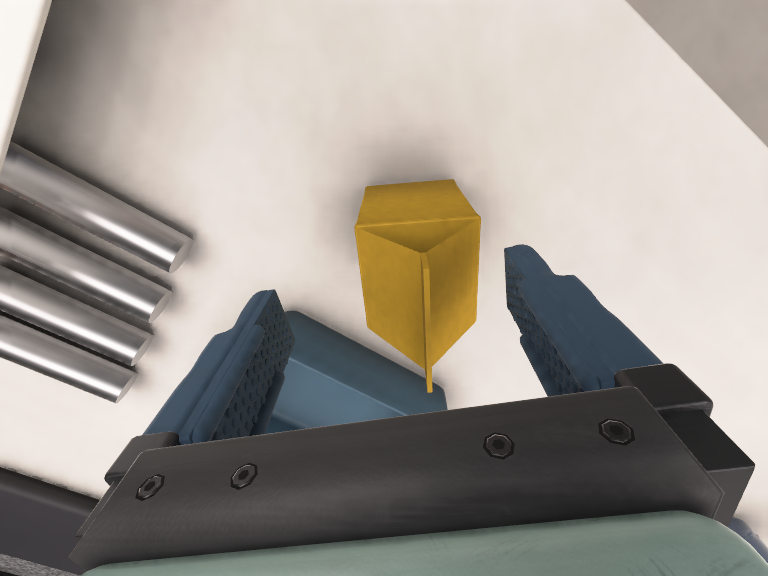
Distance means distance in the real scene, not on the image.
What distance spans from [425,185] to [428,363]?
0.126 m

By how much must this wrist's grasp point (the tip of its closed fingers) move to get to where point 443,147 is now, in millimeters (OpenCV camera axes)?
(34, -92, 72)

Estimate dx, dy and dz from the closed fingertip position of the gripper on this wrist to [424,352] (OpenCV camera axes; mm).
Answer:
(14, 24, 1)

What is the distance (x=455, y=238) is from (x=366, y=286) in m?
0.053

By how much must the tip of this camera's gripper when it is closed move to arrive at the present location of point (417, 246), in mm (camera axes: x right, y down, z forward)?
(11, -22, 5)

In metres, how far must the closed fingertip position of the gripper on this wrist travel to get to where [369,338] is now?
0.151

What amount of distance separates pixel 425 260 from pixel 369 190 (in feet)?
0.378

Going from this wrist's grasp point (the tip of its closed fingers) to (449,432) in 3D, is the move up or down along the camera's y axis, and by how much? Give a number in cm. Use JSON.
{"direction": "down", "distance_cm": 2.1}

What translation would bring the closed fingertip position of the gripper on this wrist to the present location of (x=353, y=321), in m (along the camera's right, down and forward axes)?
(-0.028, 0.023, 0.137)

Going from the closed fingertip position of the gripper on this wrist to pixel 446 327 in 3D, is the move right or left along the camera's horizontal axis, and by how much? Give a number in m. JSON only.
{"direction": "right", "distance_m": 0.026}

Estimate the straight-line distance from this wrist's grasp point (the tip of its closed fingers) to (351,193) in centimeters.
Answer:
11.3

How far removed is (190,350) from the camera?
30.8 centimetres

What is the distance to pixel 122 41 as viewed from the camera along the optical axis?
20.2 cm

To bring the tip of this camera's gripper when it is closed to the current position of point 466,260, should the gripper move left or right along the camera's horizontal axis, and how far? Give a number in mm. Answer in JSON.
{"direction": "right", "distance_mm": 34}

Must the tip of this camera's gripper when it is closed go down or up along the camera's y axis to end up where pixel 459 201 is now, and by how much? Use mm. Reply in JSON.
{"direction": "up", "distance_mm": 50}

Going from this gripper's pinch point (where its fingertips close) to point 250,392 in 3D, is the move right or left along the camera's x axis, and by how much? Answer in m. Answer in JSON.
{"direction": "left", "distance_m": 0.047}

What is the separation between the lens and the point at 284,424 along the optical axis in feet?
1.106

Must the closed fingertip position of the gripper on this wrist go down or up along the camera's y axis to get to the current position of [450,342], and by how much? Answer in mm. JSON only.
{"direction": "down", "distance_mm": 22}

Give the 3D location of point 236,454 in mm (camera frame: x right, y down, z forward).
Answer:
(-27, 31, 66)

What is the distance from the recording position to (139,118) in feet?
0.725
